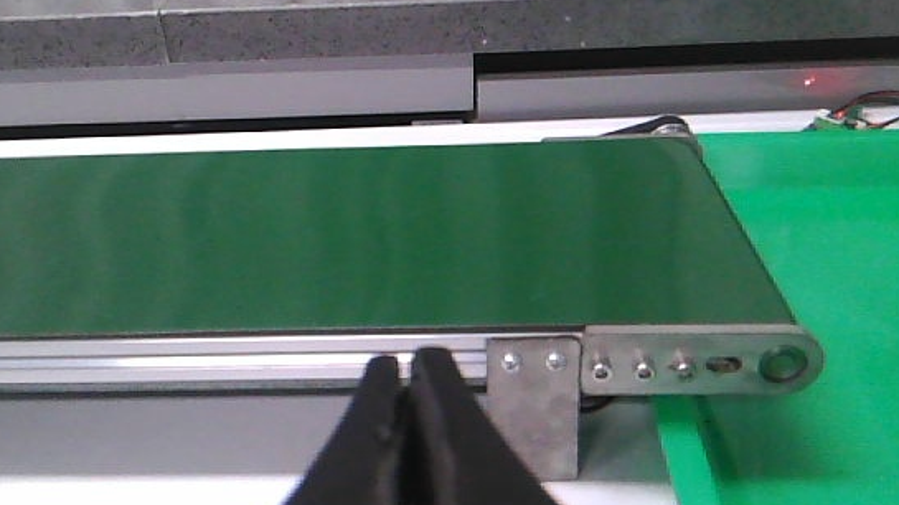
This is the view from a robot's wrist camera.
pre-approach fingertip alignment for the green tray at (805, 490) - 145 millimetres right and 138 millimetres down.
the green tray at (805, 490) offset from the jaw tips along pointing direction - 148 millimetres.
